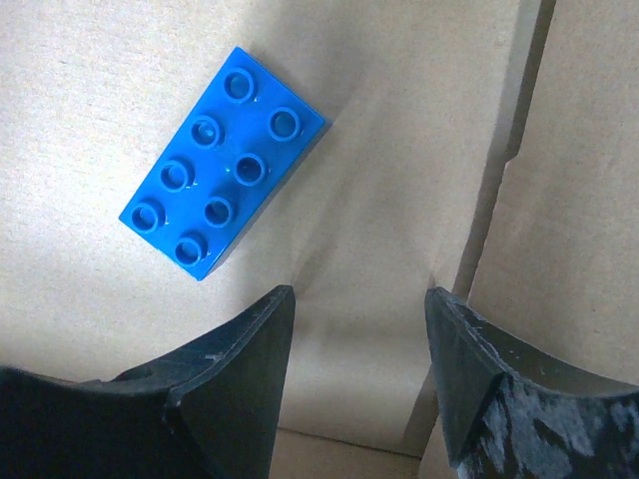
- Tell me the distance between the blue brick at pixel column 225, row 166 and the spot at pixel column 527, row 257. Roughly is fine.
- about 9 cm
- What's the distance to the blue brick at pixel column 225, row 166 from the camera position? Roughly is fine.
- about 13 cm
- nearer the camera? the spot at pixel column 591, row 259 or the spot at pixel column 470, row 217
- the spot at pixel column 591, row 259
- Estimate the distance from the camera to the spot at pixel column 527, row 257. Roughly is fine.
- about 12 cm
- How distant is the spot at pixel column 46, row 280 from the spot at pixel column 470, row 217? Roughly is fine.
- about 16 cm
